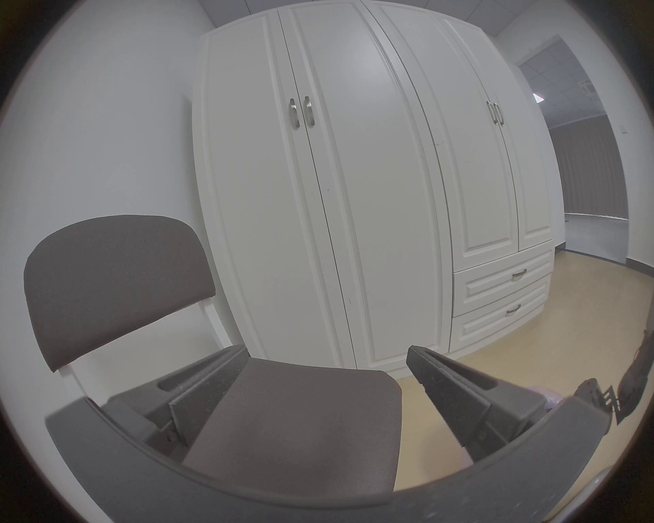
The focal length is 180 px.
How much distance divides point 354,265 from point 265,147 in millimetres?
454

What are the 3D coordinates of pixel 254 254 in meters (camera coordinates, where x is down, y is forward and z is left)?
(-0.025, 0.528, 0.227)

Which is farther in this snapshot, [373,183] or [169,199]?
[169,199]

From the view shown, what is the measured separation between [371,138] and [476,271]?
1.940 ft

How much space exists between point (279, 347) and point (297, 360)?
0.284 ft

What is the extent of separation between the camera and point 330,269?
0.539m

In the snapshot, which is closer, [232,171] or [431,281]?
[232,171]

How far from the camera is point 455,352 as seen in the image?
624 millimetres

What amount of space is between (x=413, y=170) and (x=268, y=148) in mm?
447

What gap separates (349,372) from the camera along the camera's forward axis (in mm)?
271

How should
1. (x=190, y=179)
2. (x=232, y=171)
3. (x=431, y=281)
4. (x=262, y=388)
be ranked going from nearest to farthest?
(x=262, y=388) → (x=232, y=171) → (x=431, y=281) → (x=190, y=179)

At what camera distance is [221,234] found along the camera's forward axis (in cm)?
51.5

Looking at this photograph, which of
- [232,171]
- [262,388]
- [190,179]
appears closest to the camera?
[262,388]

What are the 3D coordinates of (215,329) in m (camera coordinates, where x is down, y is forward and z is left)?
(0.153, 0.351, 0.257)

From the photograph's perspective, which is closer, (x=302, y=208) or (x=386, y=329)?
(x=302, y=208)

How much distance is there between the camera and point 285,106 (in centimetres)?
43.2

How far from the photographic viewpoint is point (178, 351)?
47.6cm

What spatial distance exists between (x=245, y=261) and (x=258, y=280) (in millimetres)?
73

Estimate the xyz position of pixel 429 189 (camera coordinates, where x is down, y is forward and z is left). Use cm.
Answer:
(-23.1, 48.7, -32.5)

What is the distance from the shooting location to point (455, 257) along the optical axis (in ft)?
1.742

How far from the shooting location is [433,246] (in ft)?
1.718

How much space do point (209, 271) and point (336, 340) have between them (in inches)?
18.06

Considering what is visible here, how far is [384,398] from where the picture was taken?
0.671ft
